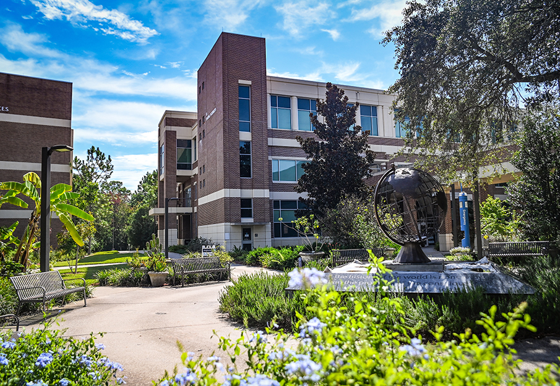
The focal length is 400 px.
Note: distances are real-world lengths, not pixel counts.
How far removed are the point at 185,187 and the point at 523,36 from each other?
128 ft

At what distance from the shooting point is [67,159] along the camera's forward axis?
3372 centimetres

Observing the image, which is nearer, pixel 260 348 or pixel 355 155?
pixel 260 348

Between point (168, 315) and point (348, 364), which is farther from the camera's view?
point (168, 315)

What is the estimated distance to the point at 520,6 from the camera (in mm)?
10102

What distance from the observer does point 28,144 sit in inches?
1291

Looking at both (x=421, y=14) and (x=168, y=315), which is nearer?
(x=168, y=315)

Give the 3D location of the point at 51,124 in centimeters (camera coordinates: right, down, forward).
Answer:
(-1929, -579, 3338)

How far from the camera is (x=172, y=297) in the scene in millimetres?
11562

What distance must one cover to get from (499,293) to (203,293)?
8381 mm

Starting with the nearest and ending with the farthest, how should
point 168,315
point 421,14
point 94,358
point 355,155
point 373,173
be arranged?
point 94,358, point 168,315, point 421,14, point 355,155, point 373,173

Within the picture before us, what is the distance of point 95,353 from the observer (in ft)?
13.1

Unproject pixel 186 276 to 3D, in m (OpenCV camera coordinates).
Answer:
(-3.45, 3.11, 14.62)

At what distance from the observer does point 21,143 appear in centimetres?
3253

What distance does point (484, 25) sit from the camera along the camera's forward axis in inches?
420

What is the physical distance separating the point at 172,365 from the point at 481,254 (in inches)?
560

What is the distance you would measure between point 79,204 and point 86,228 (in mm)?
5797

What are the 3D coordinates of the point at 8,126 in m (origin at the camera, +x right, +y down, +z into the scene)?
(-21.94, -5.36, 32.06)

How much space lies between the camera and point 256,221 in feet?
97.0

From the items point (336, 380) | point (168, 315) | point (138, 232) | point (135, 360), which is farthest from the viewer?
point (138, 232)

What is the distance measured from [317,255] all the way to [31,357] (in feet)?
42.7

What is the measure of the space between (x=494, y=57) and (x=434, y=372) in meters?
11.3

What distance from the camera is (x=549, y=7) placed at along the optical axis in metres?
9.00
